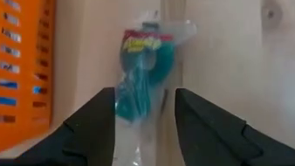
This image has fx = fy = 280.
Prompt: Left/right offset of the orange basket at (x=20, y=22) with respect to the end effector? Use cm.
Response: 5.6 centimetres to the left

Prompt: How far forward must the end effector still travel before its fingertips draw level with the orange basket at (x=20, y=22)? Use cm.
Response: Roughly 2.9 centimetres

